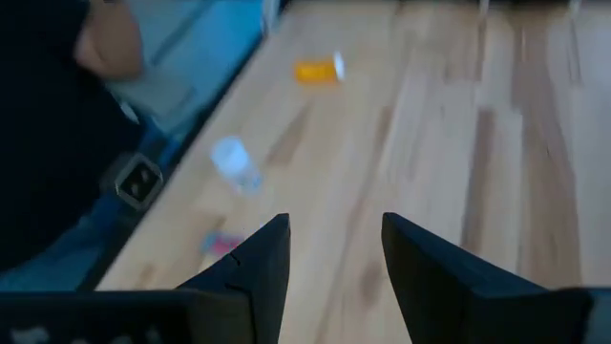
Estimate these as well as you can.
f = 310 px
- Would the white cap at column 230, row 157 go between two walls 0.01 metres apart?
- No
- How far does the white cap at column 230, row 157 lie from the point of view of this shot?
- 0.286 metres
